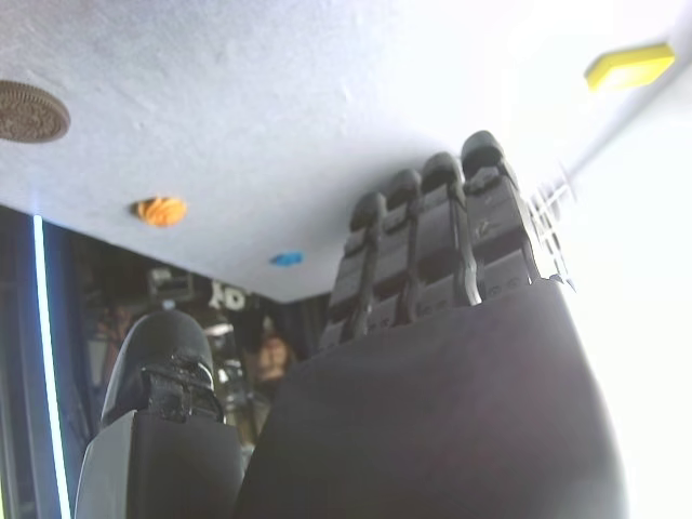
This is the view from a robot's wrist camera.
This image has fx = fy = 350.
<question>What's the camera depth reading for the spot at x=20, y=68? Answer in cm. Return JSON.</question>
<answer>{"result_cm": 17.1}</answer>
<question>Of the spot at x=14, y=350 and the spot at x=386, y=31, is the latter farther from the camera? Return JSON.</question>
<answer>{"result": false}</answer>
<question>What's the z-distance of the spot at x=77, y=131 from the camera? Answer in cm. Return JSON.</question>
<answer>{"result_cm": 22.4}</answer>
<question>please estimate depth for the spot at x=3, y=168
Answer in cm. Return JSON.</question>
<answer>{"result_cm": 23.0}</answer>
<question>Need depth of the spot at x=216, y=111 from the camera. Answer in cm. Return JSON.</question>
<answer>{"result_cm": 24.4}</answer>
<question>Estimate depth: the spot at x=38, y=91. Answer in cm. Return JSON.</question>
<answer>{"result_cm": 18.5}</answer>
